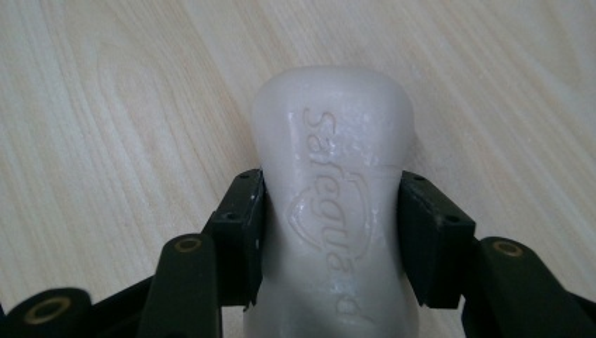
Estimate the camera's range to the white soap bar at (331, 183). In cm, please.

approx. 7.2 cm

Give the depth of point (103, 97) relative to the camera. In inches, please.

approx. 4.8 in

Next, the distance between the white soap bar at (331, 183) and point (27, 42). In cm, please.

approx. 14.0 cm

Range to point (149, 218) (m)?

approx. 0.116 m

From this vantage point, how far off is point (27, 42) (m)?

approx. 0.124 m

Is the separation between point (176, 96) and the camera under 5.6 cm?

no

